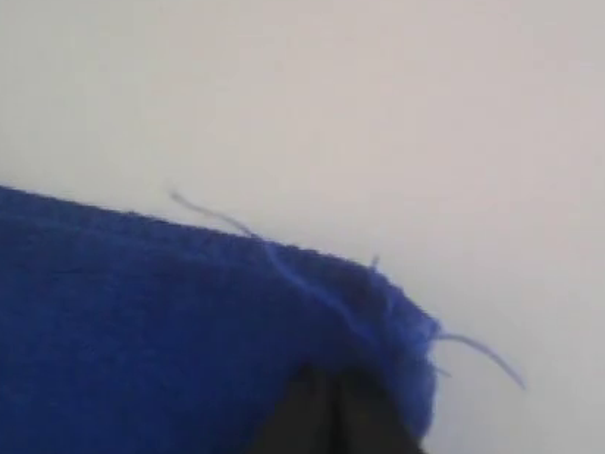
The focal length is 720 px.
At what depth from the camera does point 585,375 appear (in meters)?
0.131

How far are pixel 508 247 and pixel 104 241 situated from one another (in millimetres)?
79

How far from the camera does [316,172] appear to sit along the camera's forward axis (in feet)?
0.494

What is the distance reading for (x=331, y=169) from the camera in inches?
5.91

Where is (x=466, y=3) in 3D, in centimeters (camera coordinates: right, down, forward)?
(3.5, -4.8, 15.4)

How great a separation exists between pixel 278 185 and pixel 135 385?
0.159ft

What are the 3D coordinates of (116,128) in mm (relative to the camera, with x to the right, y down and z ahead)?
(-41, -22, 161)

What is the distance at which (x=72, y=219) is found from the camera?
0.484ft

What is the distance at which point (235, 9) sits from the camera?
164 mm

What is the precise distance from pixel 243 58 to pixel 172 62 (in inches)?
0.63

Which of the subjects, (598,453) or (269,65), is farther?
(269,65)

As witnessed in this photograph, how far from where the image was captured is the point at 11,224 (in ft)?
0.486

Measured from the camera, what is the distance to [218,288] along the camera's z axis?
5.48 inches

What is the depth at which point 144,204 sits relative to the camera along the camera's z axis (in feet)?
0.509

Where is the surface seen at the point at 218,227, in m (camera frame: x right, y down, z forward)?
(-0.017, 0.000, 0.151)

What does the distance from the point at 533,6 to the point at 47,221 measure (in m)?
0.109

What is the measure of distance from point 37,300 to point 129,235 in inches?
0.83

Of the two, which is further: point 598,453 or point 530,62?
point 530,62

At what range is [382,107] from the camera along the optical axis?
152 mm

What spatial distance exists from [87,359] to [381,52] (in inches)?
3.39

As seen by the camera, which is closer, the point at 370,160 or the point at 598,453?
the point at 598,453
